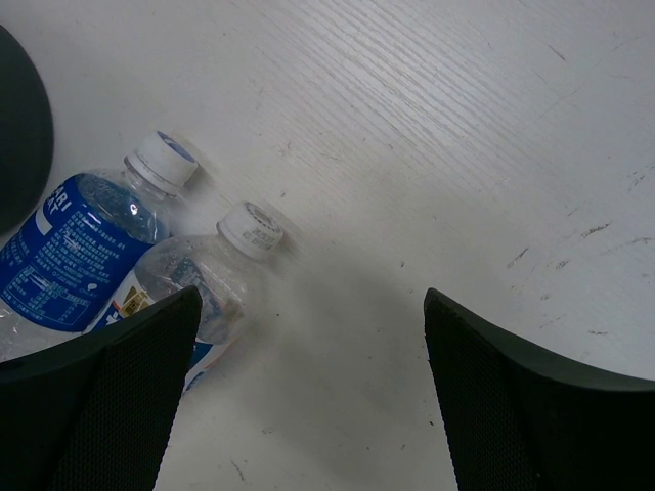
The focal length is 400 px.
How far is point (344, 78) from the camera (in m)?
0.224
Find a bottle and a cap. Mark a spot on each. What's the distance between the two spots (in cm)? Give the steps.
Bottle: at (219, 263), depth ≈ 24.7 cm
Cap: at (251, 230), depth ≈ 19.7 cm
Difference in the image plane ≈ 3.4 cm
Depth difference = 24.7 − 19.7 = 5.0 cm
Distance = √(difference in the image plane² + depth difference²) = √(3.4² + 5.0²) = 6.0 cm
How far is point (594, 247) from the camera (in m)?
0.221
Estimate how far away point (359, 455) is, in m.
0.260
